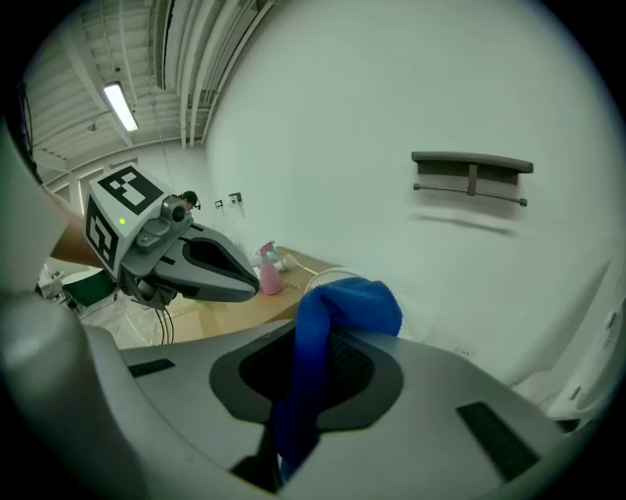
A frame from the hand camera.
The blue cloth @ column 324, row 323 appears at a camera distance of 83 millimetres.
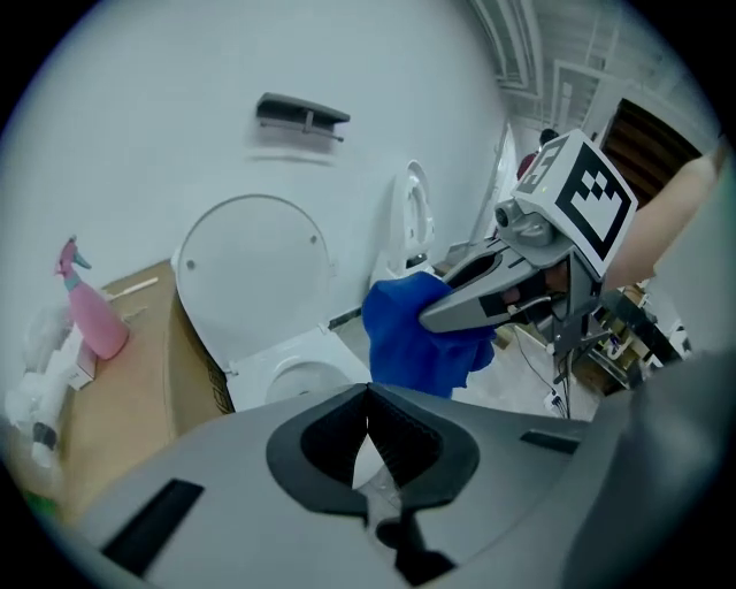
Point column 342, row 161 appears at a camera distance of 620 millimetres.
